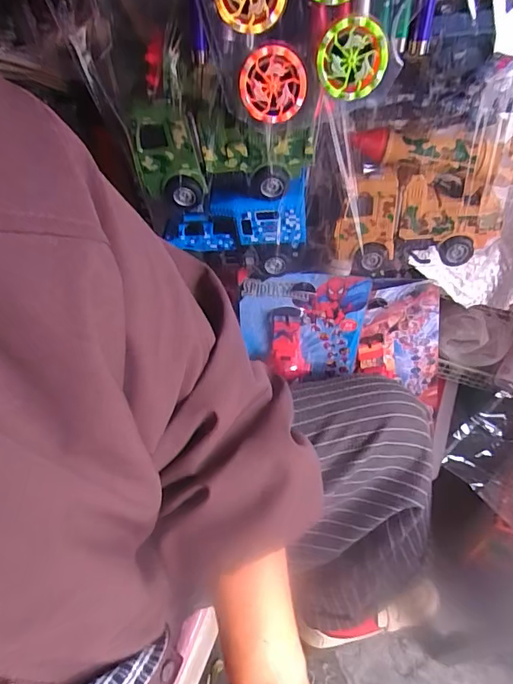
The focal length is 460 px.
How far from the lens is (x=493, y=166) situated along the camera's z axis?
365 mm

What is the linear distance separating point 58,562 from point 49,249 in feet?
0.38

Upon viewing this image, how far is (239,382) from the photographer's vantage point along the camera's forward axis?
29.7 cm

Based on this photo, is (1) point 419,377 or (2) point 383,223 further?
(1) point 419,377

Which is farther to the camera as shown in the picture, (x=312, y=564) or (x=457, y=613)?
(x=457, y=613)

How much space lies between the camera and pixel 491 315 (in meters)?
0.62

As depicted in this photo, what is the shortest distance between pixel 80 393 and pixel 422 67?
1.010 ft

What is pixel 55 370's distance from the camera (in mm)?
175

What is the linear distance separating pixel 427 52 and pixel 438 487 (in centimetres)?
64.5

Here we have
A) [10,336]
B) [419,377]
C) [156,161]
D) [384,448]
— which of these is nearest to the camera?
[10,336]

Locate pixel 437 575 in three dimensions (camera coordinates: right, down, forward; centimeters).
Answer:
(29.2, 37.8, 71.2)

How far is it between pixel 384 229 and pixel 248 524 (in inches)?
10.89

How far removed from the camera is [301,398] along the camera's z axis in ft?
1.55

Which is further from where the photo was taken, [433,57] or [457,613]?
[457,613]

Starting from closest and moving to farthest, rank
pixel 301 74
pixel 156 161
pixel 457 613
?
pixel 301 74 < pixel 156 161 < pixel 457 613

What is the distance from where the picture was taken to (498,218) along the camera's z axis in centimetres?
39.6

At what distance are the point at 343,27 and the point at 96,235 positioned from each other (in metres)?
0.20

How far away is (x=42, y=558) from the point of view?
16.6 cm

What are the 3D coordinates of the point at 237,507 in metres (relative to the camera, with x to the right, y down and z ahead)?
(-0.012, 0.107, 0.289)

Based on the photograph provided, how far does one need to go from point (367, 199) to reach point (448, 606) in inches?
25.06

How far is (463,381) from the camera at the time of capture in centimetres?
69.6

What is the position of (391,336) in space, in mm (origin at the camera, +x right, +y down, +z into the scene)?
(165, -5, 554)

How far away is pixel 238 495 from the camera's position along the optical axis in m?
0.29
